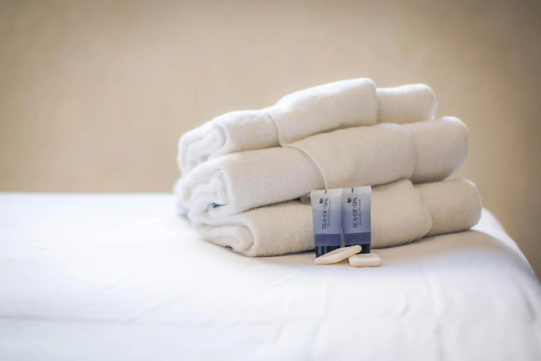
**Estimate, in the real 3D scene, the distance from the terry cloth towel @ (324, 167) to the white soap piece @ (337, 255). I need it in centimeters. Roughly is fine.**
about 12cm

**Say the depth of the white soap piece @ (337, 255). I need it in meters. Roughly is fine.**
about 0.75m

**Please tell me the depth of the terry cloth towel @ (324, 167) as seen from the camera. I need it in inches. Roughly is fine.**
about 32in

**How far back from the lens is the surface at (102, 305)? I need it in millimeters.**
about 646mm

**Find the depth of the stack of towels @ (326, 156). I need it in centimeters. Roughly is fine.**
about 83cm

